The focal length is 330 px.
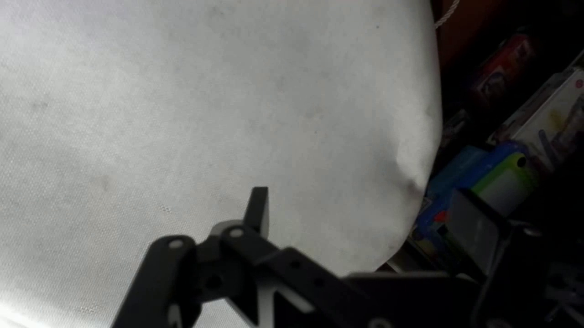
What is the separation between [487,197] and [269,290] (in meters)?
0.89

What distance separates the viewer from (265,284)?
0.306 feet

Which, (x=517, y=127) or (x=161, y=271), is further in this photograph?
(x=517, y=127)

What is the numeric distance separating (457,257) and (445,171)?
0.23 meters

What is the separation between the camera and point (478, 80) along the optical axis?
107.1 cm

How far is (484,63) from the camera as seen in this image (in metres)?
1.09

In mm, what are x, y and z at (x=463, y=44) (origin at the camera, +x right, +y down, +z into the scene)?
(562, -401, 1112)

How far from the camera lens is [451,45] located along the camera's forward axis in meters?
1.11

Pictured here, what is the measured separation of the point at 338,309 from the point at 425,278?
0.119ft

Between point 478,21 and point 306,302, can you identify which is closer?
point 306,302

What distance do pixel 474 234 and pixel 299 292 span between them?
0.09 meters

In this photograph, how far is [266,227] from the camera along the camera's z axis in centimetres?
14.1

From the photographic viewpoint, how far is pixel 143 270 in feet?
0.31

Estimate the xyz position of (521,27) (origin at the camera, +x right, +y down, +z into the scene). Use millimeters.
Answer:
(736, -450, 1088)

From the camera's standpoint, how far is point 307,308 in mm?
79

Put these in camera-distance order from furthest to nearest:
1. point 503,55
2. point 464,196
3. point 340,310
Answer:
point 503,55, point 464,196, point 340,310

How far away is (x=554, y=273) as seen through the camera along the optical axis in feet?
0.37

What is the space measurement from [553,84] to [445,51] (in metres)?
0.34

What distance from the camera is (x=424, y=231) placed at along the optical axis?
87.4 centimetres

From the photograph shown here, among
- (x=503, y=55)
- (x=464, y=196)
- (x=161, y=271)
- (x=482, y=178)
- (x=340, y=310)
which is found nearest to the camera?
(x=340, y=310)

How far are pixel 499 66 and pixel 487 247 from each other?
1.15 m

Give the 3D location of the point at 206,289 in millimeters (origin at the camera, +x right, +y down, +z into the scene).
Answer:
(-30, 42, 114)

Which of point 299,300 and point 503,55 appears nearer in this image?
point 299,300
